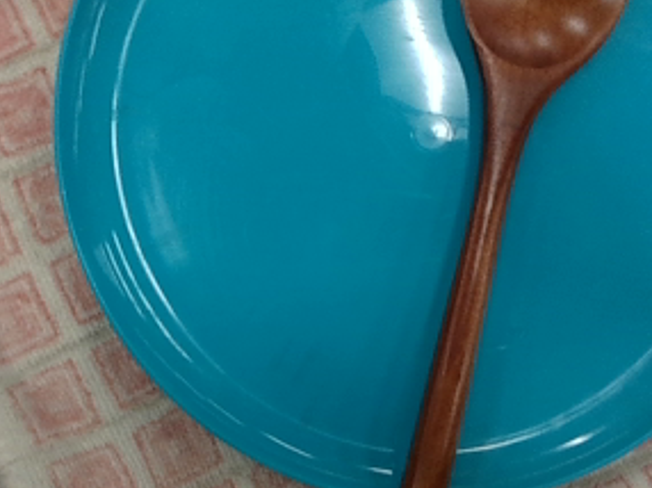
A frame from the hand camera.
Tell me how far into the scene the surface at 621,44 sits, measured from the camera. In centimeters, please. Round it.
Roughly 17 centimeters from the viewpoint.
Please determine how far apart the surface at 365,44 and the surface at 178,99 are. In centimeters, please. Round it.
Best guess: 5 centimeters.
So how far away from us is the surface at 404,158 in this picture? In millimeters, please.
Looks like 170 millimeters.
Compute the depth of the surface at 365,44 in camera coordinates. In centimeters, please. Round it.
It's 17 centimeters away.
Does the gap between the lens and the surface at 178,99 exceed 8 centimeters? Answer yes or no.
yes
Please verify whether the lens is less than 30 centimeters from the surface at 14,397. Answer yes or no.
yes
